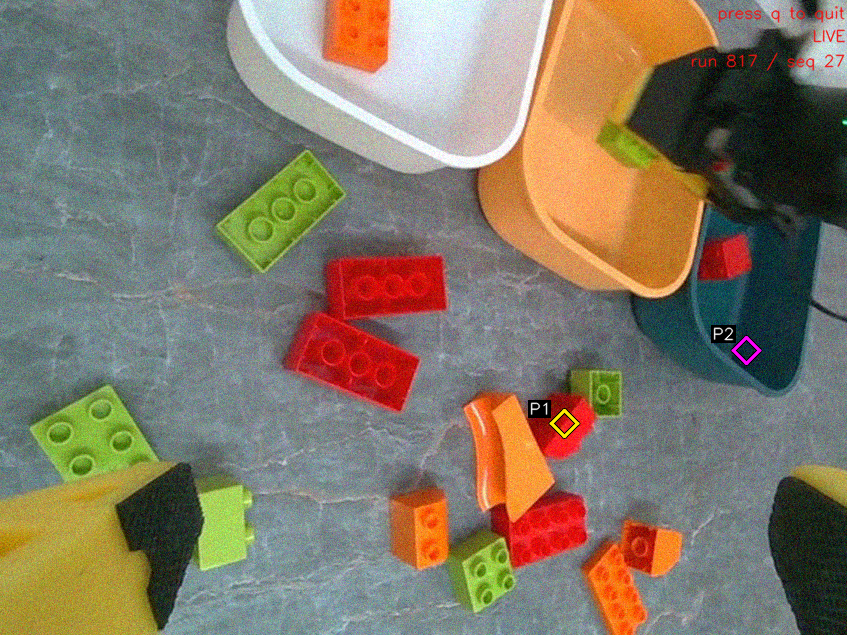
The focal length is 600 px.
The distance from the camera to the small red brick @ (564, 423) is 37.4 centimeters.
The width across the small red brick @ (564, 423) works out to 4.3 centimeters.
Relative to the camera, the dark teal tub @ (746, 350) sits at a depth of 52.6 centimeters.
